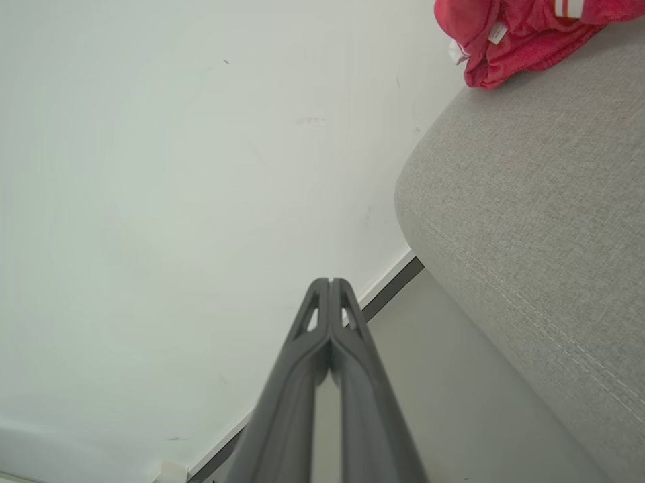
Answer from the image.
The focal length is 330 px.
distance camera the spot at pixel (x=62, y=101)
Give it in cm. Tell me briefly.
That's 55.9 centimetres.
The spot at pixel (x=91, y=355) further away than the spot at pixel (x=607, y=291)?
Yes
What is the depth value of the spot at pixel (x=117, y=160)? Give it in cm. Tell me briefly.
Maybe 60.6 centimetres.
How far is the spot at pixel (x=605, y=327) from me, looking through this camera? Give it in cm. Tell me briefly.
Approximately 15.8 centimetres.
I want to know how far the spot at pixel (x=564, y=172) is from the spot at pixel (x=605, y=327). Give it in cm. Tell me briefly.
approx 10.7 centimetres
Depth estimate for the spot at pixel (x=564, y=172), please. Give it in cm. Tell me briefly.
The spot at pixel (x=564, y=172) sits about 21.2 centimetres away.
distance the spot at pixel (x=528, y=239) and the spot at pixel (x=607, y=291)
Give it in cm. Tell me briefly.
Just about 6.5 centimetres.
